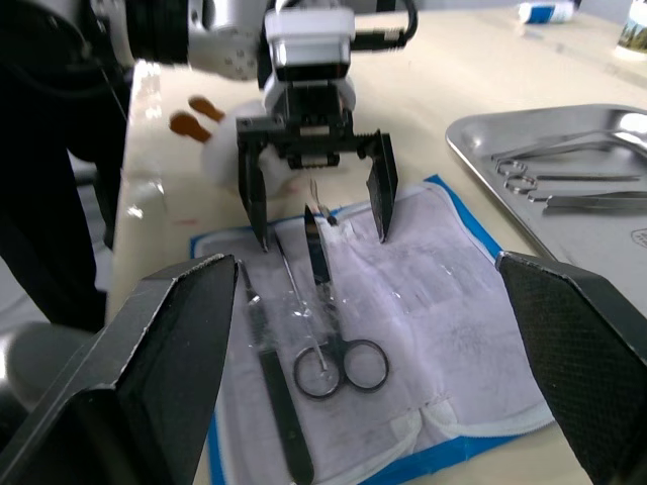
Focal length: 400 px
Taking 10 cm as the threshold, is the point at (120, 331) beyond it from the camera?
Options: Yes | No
No

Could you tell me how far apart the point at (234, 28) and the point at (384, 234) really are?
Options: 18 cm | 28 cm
18 cm

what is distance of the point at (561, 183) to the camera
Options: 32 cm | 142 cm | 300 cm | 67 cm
32 cm

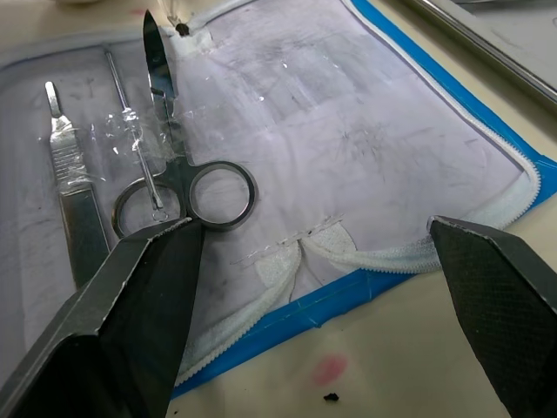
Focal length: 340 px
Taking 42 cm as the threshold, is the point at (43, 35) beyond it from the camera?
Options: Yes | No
No

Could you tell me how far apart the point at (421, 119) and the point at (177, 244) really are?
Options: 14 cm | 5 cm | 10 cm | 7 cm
10 cm

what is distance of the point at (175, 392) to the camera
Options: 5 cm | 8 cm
8 cm

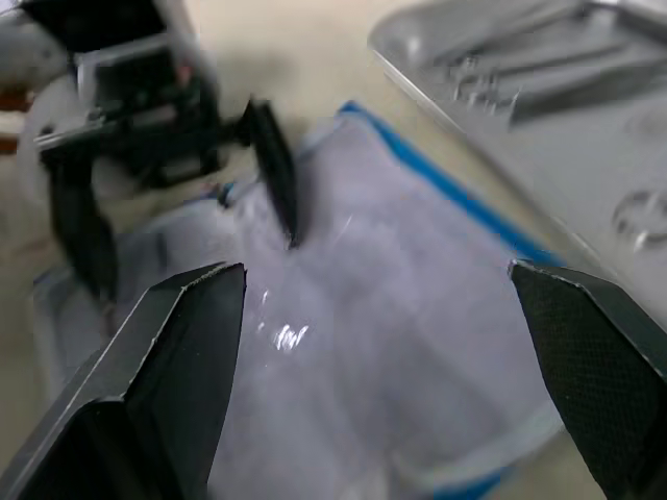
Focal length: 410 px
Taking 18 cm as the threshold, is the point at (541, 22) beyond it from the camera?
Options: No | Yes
Yes

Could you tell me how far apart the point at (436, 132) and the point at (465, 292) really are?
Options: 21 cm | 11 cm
11 cm

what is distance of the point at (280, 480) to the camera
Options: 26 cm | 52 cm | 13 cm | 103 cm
13 cm

